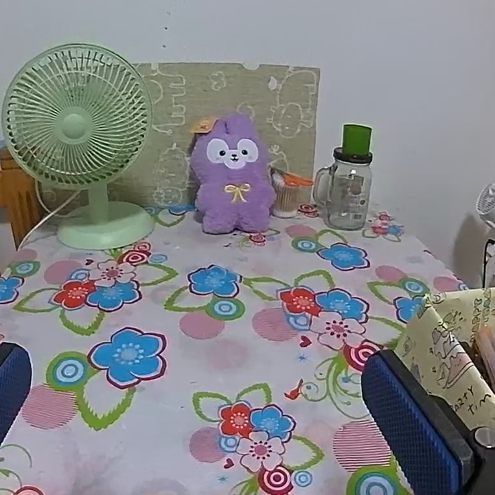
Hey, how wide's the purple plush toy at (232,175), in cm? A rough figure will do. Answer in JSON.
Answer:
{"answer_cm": 13}
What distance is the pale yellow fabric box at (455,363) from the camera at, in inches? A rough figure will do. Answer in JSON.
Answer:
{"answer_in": 10}
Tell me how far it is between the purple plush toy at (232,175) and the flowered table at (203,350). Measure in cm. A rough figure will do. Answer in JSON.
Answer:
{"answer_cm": 34}
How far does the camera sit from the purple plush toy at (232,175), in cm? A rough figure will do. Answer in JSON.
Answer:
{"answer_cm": 67}
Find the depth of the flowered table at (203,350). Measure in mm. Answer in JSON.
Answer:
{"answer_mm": 417}
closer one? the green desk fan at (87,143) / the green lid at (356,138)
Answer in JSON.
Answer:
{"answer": "green desk fan"}
